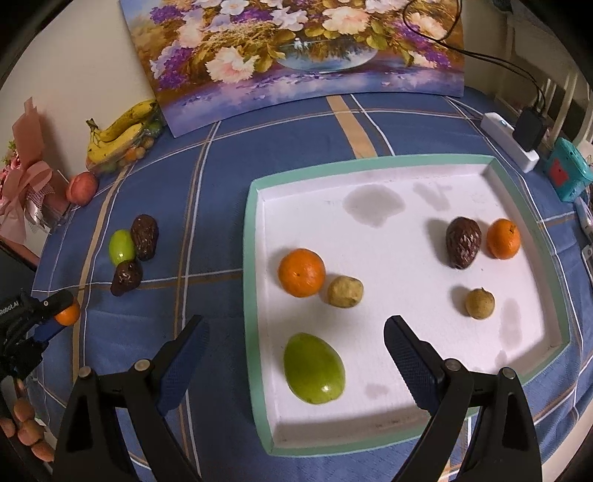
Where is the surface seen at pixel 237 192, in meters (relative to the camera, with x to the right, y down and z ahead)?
(-0.066, -0.070, 0.247)

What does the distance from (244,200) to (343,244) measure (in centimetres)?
12.0

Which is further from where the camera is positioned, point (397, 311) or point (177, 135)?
point (177, 135)

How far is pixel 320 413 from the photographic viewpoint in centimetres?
13.9

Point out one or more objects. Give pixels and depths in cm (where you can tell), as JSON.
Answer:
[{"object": "white tray", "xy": [256, 237], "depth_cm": 19.9}, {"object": "flower painting", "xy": [296, 51]}, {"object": "large green fruit", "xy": [313, 366], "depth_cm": 12.8}, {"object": "white power strip", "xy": [510, 139]}, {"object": "dark fruit", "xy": [463, 243], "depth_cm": 14.9}]

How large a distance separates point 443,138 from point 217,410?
1.347 ft

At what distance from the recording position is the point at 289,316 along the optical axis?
0.177 m

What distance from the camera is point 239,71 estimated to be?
0.276 metres

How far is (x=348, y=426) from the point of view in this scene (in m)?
0.131

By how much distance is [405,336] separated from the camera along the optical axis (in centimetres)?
8.4

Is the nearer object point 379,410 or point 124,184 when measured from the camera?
point 379,410

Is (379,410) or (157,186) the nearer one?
(379,410)

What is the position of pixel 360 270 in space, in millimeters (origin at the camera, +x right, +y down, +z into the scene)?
(54, 13, 183)

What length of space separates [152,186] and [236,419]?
13.10 inches

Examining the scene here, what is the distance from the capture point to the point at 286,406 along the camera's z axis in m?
0.146

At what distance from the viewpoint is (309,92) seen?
31.7cm

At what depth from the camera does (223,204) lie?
0.799 feet

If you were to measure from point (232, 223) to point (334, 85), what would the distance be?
298 mm
